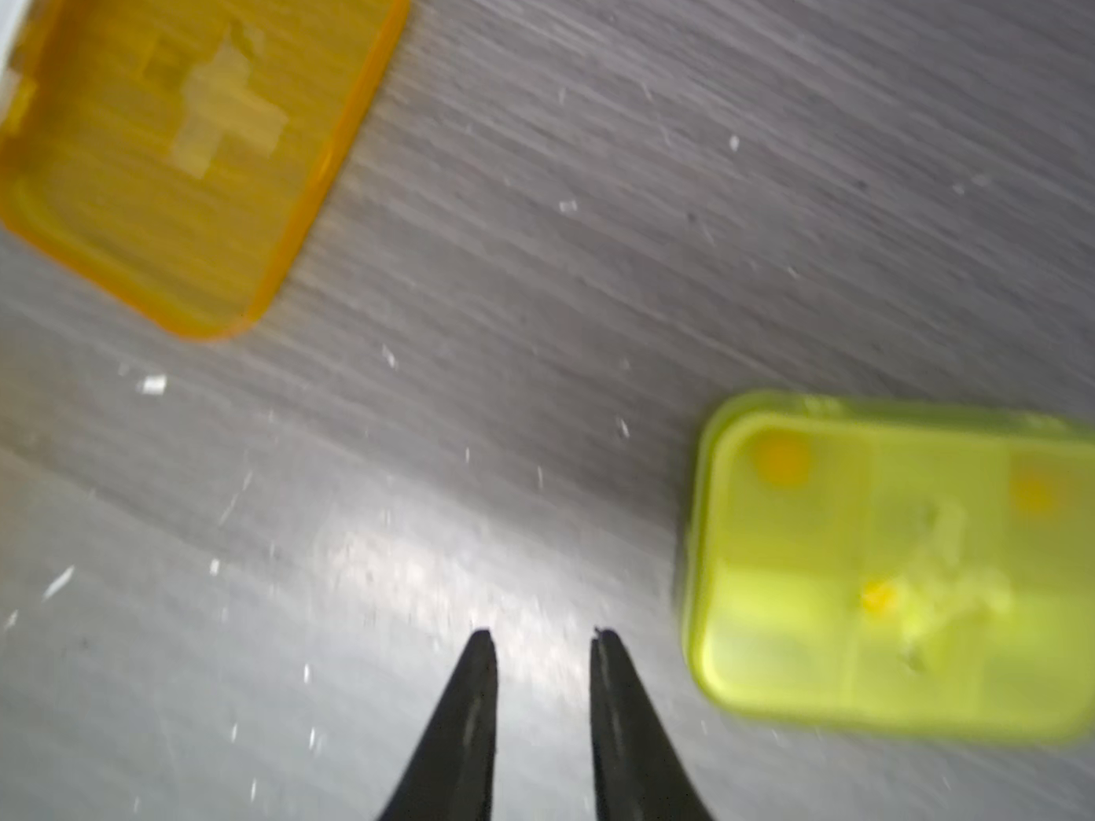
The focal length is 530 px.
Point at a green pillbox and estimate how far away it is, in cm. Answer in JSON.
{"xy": [914, 572], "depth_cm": 13.1}
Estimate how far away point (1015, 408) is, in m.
0.13
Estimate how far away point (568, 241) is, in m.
0.13
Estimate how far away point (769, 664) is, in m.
0.13
